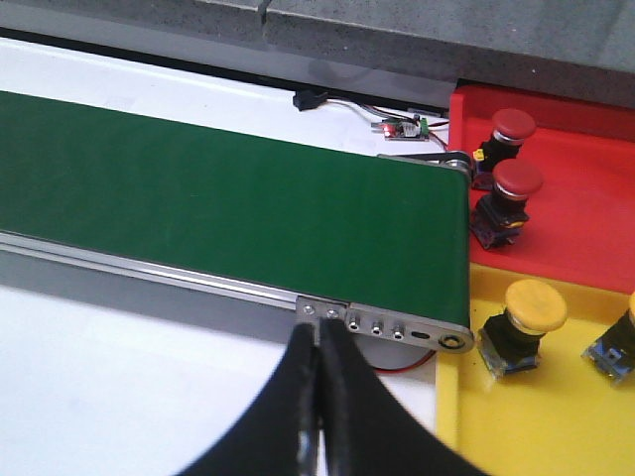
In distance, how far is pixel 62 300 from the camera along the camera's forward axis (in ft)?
1.260

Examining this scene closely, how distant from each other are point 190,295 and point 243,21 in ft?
1.020

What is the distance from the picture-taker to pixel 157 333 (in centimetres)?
36.8

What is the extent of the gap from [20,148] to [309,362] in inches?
15.53

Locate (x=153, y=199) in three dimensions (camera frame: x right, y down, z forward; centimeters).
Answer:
(-11.9, -2.0, 36.2)

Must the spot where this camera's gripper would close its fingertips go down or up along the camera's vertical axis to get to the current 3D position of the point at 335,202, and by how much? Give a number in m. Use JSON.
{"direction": "up", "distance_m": 0.050}

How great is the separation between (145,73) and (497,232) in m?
0.449

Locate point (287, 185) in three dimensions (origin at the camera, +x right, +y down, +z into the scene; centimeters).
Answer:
(-2.1, -3.2, 37.8)

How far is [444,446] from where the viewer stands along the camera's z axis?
0.220 feet

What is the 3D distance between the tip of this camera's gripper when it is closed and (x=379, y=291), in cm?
20.6

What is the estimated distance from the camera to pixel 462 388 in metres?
0.348

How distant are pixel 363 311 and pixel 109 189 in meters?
0.210

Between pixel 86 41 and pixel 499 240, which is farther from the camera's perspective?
pixel 86 41

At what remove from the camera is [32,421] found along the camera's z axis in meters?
0.322

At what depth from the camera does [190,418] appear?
32.8 centimetres

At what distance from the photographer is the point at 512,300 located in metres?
0.309

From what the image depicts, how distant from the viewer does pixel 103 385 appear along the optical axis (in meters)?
0.341

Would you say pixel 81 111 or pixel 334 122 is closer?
pixel 81 111

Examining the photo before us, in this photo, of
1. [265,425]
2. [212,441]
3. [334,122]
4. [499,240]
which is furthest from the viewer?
[334,122]

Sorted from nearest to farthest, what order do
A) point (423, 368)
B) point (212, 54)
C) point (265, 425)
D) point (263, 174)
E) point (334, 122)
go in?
point (265, 425), point (423, 368), point (263, 174), point (334, 122), point (212, 54)

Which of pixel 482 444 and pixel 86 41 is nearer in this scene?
pixel 482 444

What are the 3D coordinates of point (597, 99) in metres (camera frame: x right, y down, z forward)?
(0.288, -0.129, 0.501)

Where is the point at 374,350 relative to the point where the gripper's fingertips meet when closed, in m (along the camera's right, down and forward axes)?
(0.042, 0.061, 0.249)

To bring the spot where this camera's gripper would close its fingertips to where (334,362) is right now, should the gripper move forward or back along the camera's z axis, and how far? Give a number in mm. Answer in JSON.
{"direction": "back", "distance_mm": 23}

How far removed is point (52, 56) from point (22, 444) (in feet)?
1.604

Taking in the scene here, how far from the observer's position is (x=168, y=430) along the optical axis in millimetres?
323
